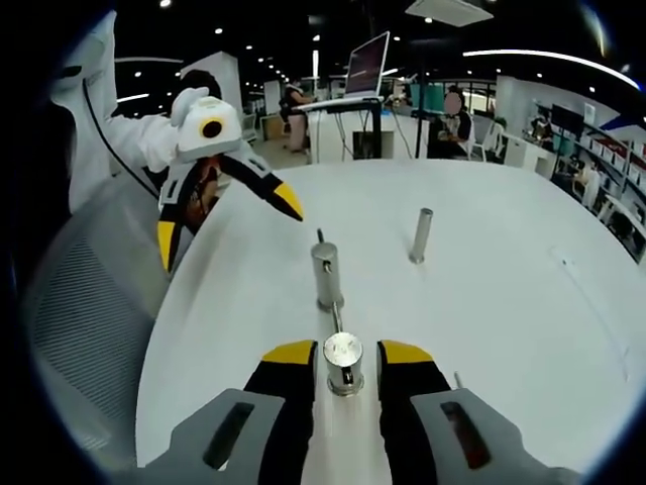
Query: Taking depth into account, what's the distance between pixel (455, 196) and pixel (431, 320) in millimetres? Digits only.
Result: 296
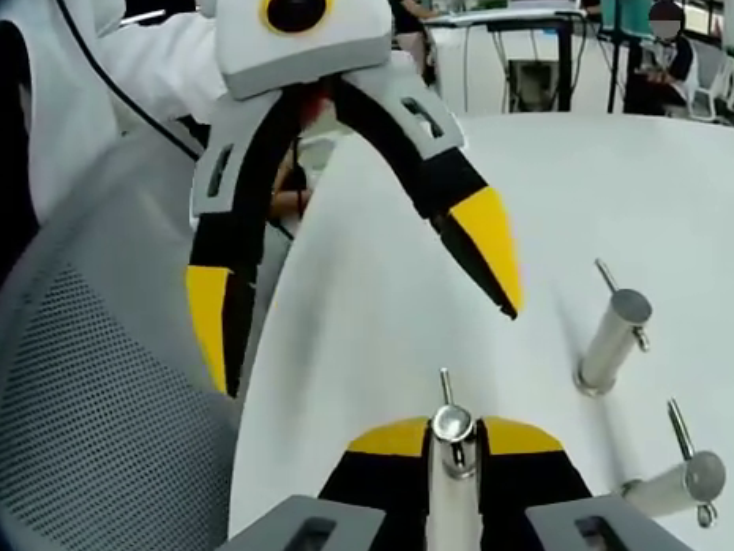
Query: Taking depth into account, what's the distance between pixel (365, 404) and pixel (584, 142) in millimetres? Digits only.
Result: 402
